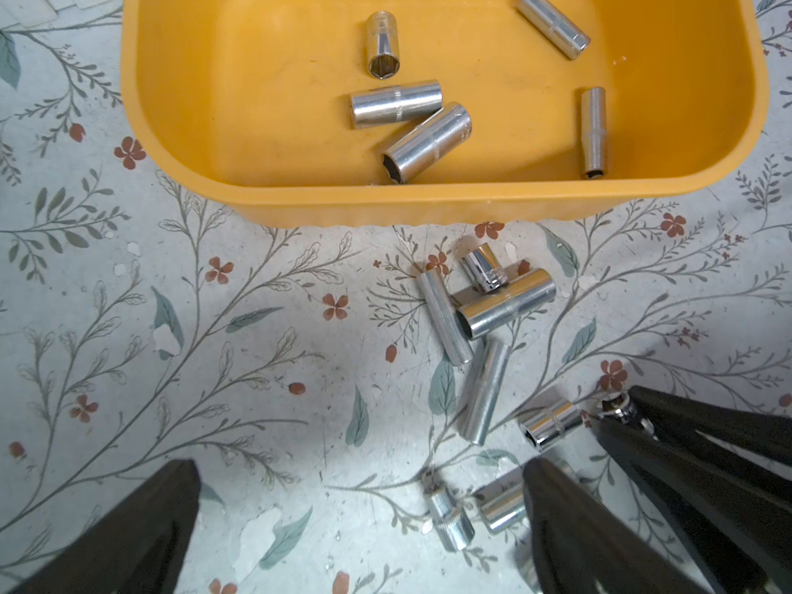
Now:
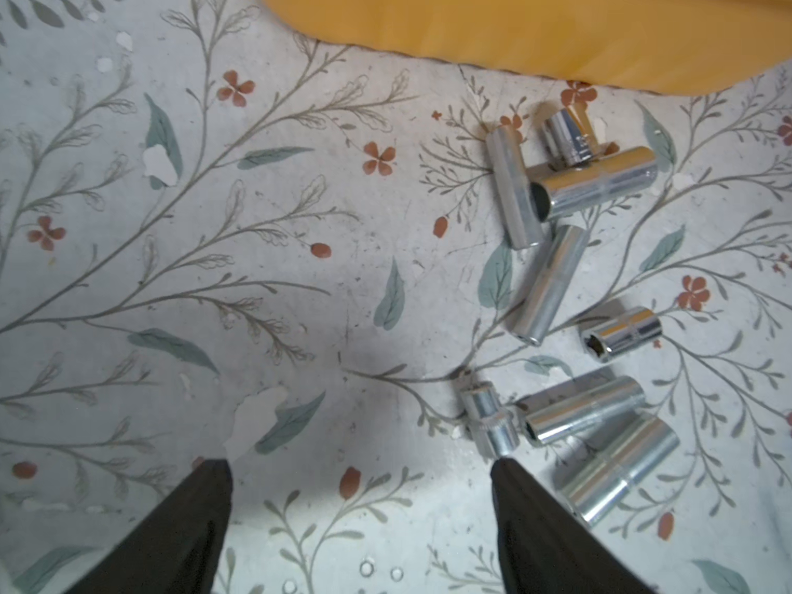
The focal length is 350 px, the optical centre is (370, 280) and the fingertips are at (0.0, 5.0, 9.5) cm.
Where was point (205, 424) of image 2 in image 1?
[217, 549]
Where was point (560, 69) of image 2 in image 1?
[469, 219]
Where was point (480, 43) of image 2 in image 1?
[400, 215]
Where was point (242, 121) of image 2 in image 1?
[226, 295]
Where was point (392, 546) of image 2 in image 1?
out of view
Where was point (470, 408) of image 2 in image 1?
[433, 507]
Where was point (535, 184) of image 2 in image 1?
[458, 313]
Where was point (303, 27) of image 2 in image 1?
[265, 220]
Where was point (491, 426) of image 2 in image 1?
[448, 524]
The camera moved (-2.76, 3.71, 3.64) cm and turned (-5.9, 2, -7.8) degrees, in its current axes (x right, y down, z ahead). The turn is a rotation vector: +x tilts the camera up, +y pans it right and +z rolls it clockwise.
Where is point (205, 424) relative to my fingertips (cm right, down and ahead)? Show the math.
In image 1: (217, 549)
Lens distortion: small, but non-square pixels can throw off triangulation
Depth by eye: about 12.9 cm
Right of the camera: about -6.0 cm
Down from the camera: about 5.0 cm
Offset = (right, down, depth) - fingertips = (-6.0, 5.0, 12.9) - (0.0, 5.0, 9.5) = (-6.0, 0.0, 3.4) cm
Between the fingers? no
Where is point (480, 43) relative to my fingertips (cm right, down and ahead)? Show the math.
In image 1: (400, 215)
Lens distortion: small
Without the rotation = (400, 215) rotated by (5.9, -2, 7.8) degrees = (400, 181)
Shift in y = 181 - 43 = 138 px
Pixels from centre = 181 - 280 = -99 px
Depth = (focal length * move down - pixels from centre * move ahead) / shift = (350 * 3.71 - (-99) * 3.64) / 138 = (1298.5 - (-360.36)) / 138 = 1658.86 / 138 = 12.0 cm
Right of the camera: about 3.8 cm
Down from the camera: about -7.6 cm
Offset = (right, down, depth) - fingertips = (3.8, -7.6, 12.0) - (0.0, 5.0, 9.5) = (3.8, -12.6, 2.5) cm
Between the fingers? no
